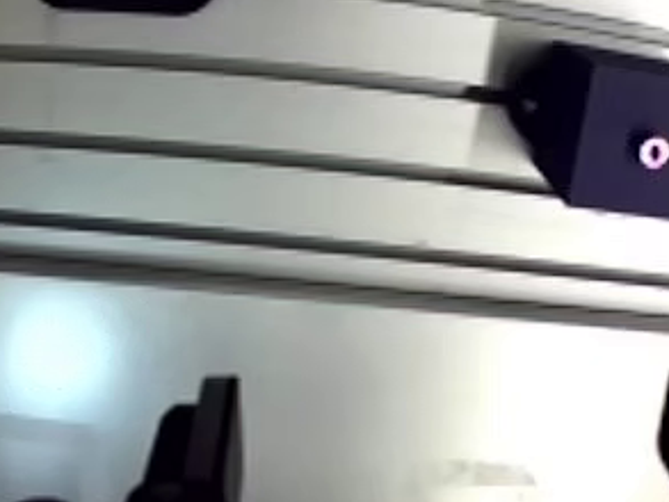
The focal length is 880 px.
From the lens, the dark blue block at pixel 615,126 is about 41.7 centimetres away.
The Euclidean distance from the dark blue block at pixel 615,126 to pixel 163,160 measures 24.7 centimetres.
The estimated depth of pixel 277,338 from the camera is 52.4 centimetres.
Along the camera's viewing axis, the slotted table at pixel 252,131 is 48.5 centimetres out.
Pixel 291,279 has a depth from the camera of 52.2 centimetres.
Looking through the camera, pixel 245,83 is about 47.4 centimetres away.
